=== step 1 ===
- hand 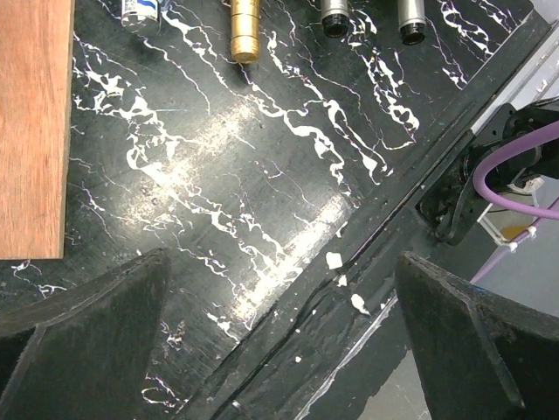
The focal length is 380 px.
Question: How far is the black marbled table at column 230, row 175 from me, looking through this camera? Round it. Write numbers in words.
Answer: Sixteen inches.

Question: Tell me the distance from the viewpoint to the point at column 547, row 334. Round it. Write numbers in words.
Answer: Three inches.

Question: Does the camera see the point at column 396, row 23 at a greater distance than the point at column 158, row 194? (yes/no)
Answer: Yes.

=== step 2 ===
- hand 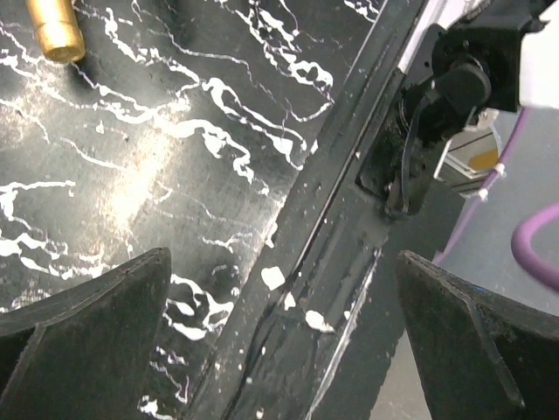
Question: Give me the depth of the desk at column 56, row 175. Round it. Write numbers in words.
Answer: Twelve inches.

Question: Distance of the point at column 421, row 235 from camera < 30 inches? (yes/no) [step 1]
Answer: Yes.

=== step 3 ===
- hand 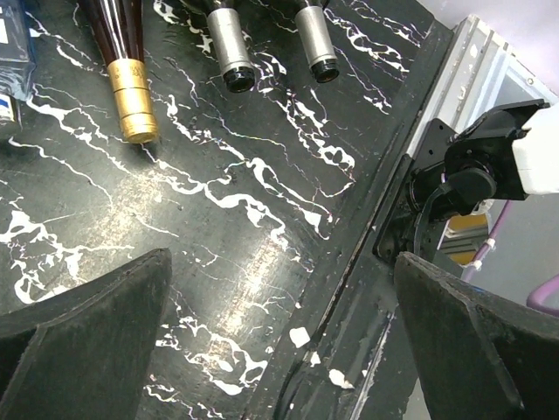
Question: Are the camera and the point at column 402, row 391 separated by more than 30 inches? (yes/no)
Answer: No.

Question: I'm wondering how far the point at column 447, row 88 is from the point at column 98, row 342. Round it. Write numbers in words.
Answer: Twenty-one inches.

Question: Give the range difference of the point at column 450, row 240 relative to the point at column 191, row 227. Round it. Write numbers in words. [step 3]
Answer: Four inches.

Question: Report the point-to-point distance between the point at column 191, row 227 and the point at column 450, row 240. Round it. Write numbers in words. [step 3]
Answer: Twelve inches.

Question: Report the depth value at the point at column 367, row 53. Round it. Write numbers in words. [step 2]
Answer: Fifteen inches.

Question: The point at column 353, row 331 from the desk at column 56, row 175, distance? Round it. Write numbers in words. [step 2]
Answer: Eleven inches.

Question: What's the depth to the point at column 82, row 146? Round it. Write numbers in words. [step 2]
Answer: Twelve inches.

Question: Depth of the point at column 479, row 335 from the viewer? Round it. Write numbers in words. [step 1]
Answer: Three inches.

